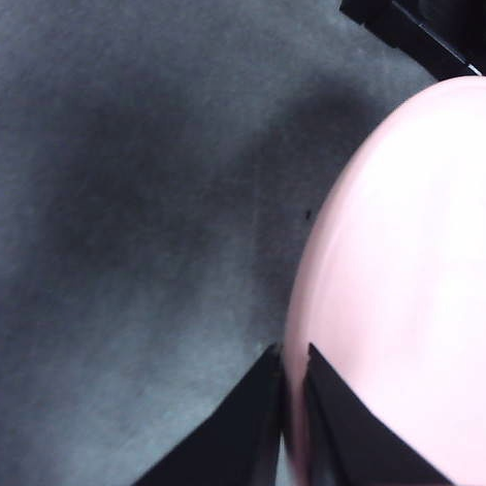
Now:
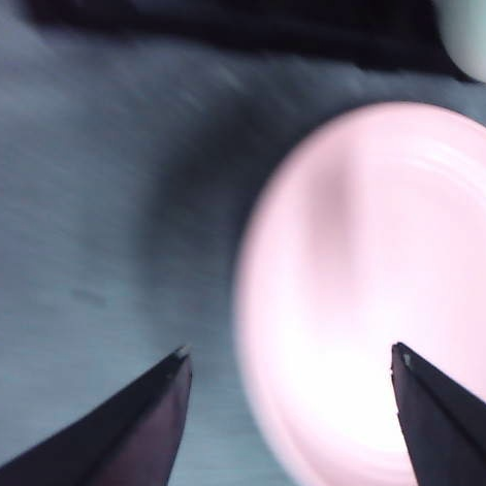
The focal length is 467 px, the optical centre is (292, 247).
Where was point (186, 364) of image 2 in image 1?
on the gripper
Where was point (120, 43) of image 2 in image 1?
[389, 43]
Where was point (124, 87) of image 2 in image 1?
[382, 75]
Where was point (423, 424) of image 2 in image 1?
on the gripper
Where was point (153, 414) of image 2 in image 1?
on the gripper
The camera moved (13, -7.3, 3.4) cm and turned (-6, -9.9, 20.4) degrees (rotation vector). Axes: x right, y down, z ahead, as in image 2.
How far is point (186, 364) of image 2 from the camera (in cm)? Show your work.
Match in image 1: it moves with the camera, so can't triangulate
Depth ≈ 11.6 cm
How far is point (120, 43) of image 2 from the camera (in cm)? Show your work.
Match in image 1: (389, 43)
Lens distortion: small
With the camera's turn undone = (389, 43) rotated by (6, 9.9, -20.4) degrees = (388, -66)
Disparity in x = 388 - 120 = 268 px
Pixels from centre = 388 - 292 = 96 px
Depth = (focal length · move right - pixels from centre · move ahead) / disparity = (467 · 13 - 96 · 3.4) / 268 = (6071 - 326.4) / 268 = 5744.6 / 268 = 21.4 cm
